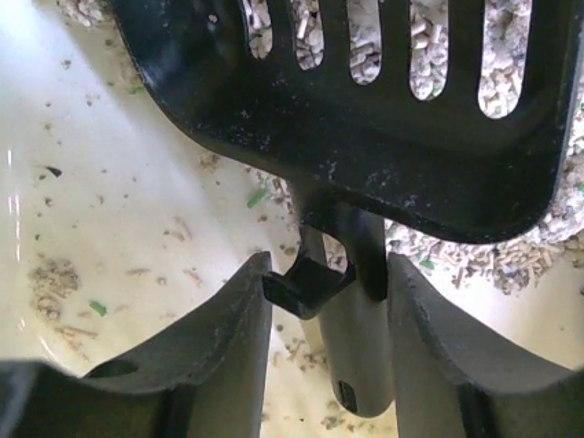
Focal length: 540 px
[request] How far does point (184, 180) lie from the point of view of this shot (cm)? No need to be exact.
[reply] 17 cm
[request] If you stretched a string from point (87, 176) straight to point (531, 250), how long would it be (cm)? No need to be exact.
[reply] 14 cm
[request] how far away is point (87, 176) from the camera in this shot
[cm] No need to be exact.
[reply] 17 cm
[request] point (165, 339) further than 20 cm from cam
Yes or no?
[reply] No
